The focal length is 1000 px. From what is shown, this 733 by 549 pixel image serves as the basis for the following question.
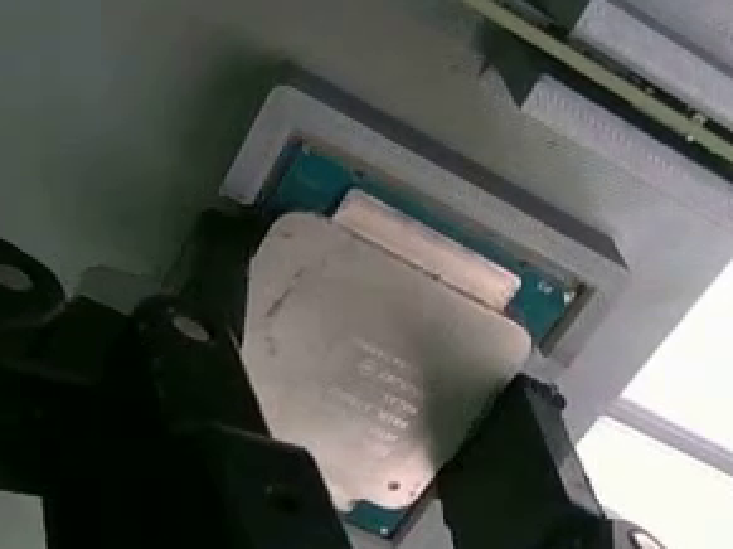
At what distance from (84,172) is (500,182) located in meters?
0.061

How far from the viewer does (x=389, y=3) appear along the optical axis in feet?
0.458

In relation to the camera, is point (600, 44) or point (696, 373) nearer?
point (600, 44)

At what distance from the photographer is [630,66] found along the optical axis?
12.0 cm

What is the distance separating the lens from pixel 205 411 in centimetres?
9.8

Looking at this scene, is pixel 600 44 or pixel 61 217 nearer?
pixel 600 44

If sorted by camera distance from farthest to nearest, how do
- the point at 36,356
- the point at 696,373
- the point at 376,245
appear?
the point at 696,373 > the point at 376,245 > the point at 36,356

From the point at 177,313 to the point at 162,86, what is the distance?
4.1cm

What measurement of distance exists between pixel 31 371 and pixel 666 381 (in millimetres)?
113

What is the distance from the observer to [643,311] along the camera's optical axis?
160 millimetres

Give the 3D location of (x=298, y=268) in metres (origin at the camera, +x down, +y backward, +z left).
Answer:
(-0.001, -0.142, 0.010)

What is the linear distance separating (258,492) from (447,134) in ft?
0.247

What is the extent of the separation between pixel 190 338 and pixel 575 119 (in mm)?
53

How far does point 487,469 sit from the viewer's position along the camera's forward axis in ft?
0.488

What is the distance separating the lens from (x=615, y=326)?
0.160 meters

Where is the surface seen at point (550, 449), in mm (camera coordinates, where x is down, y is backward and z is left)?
(25, -139, -26)

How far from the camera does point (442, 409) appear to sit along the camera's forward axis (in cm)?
15.3

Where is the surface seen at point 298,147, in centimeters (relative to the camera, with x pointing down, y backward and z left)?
(-1.7, -13.6, 0.9)

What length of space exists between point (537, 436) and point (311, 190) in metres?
0.047

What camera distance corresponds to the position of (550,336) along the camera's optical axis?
0.494 feet

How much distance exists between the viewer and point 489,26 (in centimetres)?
14.2

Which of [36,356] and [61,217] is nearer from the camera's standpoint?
[36,356]

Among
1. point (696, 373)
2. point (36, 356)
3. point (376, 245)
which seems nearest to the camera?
point (36, 356)
